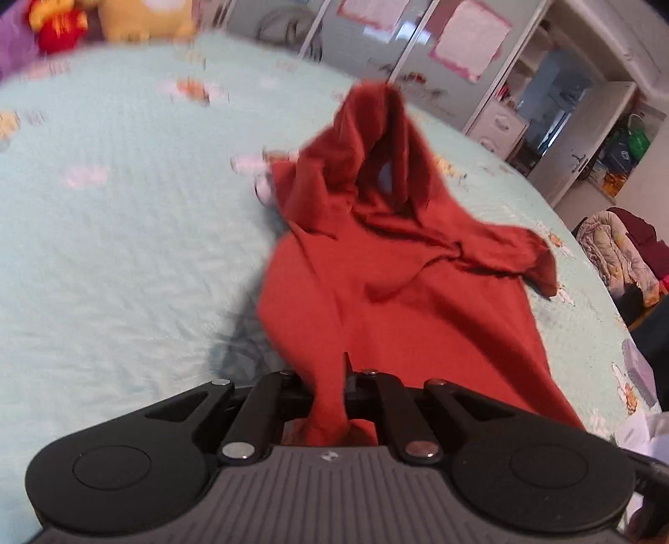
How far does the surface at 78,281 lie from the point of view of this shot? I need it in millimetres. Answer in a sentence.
The surface at 78,281 appears at a camera distance of 162 millimetres.
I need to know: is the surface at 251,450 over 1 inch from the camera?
Yes.
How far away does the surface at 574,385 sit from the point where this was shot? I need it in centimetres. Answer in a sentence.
The camera sees the surface at 574,385 at a depth of 31.6 centimetres.
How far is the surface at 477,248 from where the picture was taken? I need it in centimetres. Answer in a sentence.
The distance between the lens and the surface at 477,248 is 37.3 centimetres.
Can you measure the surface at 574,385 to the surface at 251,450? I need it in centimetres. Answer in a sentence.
distance from the surface at 574,385 to the surface at 251,450 is roughly 45.1 centimetres
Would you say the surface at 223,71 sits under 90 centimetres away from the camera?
Yes.
